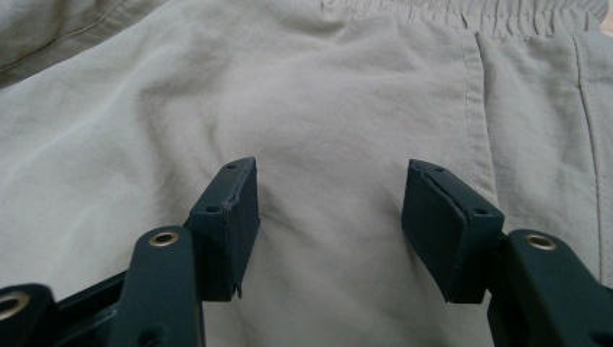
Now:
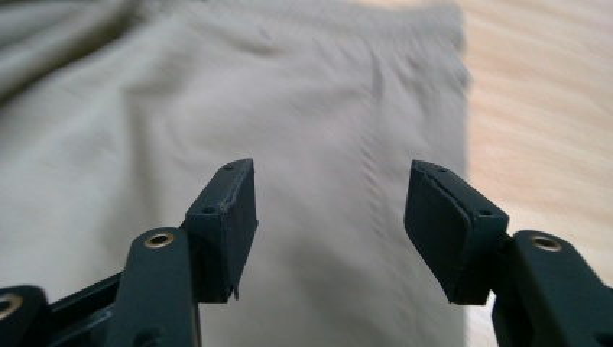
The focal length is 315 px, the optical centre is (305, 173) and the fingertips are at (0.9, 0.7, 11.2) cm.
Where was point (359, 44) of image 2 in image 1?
[456, 21]
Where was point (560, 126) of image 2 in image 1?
out of view
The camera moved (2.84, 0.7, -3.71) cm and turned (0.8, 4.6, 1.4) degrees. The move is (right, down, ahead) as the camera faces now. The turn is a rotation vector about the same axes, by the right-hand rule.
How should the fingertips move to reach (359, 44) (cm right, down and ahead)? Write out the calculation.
Match in image 1: (456, 21)
Lens distortion: small
Without the rotation = (456, 21) rotated by (-0.8, -4.6, -1.4) degrees = (422, 28)
Parallax in x = 422 - 359 = 63 px
Pixels from centre = 422 - 305 = 117 px
Depth = (focal length × move right - pixels from centre × move ahead) / parallax = (315 × 2.84 - 117 × (-3.71)) / 63 = (894.6 - (-434.07)) / 63 = 1328.67 / 63 = 21.1 cm
Right of the camera = (x - centre x) × depth / focal length = (359 - 305) × 21.1 / 315 = 3.6 cm
Down from the camera = (y - centre y) × depth / focal length = (44 - 173) × 21.1 / 315 = -8.6 cm
From the fingertips = (right, down, depth) - fingertips = (3.6, -8.6, 21.1) - (0.9, 0.7, 11.2) = (2.7, -9.3, 9.9) cm
Is that point where the fingertips would close? no
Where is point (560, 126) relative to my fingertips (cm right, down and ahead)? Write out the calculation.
Match in image 1: out of view, so can't triangulate
Depth by eye ≈ 18.8 cm
Right of the camera = (x - centre x) × depth / focal length = (560 - 305) × 18.8 / 315 = 15.2 cm
Down from the camera = (y - centre y) × depth / focal length = (126 - 173) × 18.8 / 315 = -2.8 cm
From the fingertips = (right, down, depth) - fingertips = (15.2, -2.8, 18.8) - (0.9, 0.7, 11.2) = (14.3, -3.5, 7.6) cm
Is that point where the fingertips would close? no
